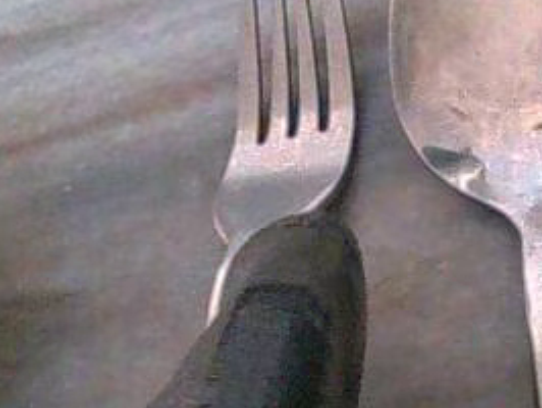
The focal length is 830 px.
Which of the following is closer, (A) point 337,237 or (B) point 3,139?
(A) point 337,237

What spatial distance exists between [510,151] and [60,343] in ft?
0.25

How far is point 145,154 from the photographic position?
0.15 metres

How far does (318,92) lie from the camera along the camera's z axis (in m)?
0.14

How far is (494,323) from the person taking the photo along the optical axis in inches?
3.98

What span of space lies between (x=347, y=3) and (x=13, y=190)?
0.07 meters

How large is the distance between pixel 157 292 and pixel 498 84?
0.06 meters

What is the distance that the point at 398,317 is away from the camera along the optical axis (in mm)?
109

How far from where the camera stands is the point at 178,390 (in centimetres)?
7.0

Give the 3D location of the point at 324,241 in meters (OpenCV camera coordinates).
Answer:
(0.007, 0.005, 0.102)

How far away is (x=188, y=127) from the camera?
0.493 feet

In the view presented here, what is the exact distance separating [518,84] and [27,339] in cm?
8.6

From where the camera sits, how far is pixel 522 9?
0.393ft

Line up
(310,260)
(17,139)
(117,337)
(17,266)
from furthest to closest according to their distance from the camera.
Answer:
(17,139) > (17,266) > (117,337) > (310,260)

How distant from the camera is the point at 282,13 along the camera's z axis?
155 mm

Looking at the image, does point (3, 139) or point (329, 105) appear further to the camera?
point (3, 139)

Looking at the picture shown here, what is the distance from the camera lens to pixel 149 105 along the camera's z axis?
160 millimetres

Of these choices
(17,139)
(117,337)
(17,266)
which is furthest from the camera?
(17,139)

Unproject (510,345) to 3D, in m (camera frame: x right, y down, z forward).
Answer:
(0.029, 0.017, 0.098)

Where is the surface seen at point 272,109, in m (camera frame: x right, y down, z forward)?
(0.000, -0.016, 0.140)

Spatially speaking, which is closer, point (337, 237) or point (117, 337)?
point (337, 237)

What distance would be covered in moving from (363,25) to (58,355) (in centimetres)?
7.3

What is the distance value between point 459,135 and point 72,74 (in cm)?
9.4
